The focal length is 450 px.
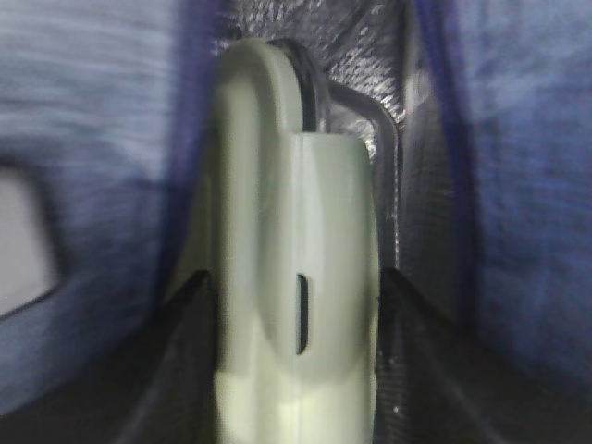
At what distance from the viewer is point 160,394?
77mm

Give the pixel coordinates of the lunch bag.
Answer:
(517,184)

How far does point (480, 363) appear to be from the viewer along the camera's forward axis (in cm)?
7.6

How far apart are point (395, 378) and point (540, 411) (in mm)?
44

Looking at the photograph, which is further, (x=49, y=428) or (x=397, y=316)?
(x=397, y=316)

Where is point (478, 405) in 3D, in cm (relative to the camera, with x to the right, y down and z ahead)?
(2.5, 2.8, 6.4)

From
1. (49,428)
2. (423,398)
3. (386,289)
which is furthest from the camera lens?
(386,289)

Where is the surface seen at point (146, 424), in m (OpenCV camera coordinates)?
(-0.023, 0.033, 0.070)

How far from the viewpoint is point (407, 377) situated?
0.308ft

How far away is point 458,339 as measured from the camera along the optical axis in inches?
3.33

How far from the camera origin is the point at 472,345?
0.272ft

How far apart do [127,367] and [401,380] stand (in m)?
0.057

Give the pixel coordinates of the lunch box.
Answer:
(286, 277)

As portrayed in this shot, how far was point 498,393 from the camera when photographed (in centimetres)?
6.7

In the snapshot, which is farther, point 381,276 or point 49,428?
point 381,276

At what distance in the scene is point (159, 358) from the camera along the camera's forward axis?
0.260 ft

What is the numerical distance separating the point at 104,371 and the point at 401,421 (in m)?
0.063

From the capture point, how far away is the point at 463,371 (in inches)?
2.92

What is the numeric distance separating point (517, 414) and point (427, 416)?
23mm
